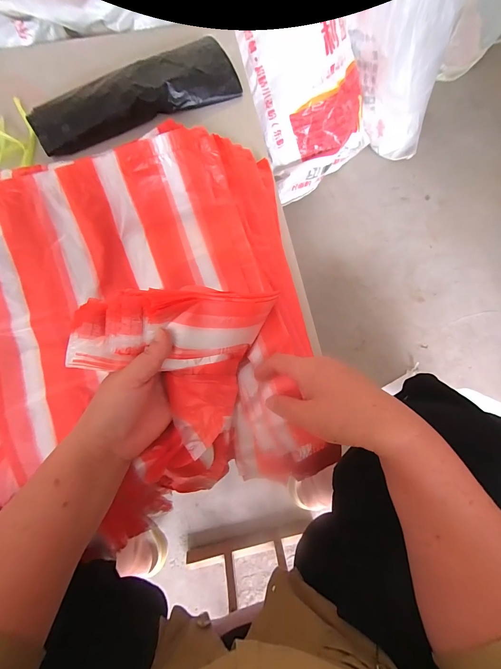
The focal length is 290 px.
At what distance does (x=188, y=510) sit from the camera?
2.401 feet

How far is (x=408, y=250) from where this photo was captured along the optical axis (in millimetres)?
891

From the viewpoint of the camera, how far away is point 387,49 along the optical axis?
73.2cm

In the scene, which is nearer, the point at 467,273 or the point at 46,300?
the point at 46,300

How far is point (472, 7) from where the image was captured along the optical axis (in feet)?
3.318

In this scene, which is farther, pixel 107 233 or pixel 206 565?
pixel 206 565

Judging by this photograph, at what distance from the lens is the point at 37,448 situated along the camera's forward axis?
306 millimetres

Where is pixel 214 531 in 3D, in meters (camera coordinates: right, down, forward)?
(-0.093, 0.502, 0.733)

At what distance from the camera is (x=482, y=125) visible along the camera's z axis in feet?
3.475

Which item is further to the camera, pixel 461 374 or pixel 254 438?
pixel 461 374

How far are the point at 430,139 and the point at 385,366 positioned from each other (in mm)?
882

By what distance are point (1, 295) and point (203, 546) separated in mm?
710

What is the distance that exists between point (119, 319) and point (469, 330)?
0.972 metres

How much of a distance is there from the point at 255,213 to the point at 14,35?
0.612 meters

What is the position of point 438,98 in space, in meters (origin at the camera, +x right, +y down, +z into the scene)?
(0.719, -0.898, 1.094)

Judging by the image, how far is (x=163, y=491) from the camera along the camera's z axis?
36.0 cm

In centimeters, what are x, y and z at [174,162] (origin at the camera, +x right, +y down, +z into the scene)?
(-9.3, -21.2, 35.2)

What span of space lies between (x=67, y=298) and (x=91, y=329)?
0.113 metres

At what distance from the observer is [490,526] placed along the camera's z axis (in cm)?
21.8

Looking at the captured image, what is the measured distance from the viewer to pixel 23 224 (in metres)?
0.340

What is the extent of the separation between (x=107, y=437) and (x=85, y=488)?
0.046 meters

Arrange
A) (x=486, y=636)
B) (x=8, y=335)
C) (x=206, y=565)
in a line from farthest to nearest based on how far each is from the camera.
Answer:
(x=206, y=565) > (x=8, y=335) > (x=486, y=636)

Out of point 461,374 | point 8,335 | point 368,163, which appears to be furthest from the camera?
point 368,163
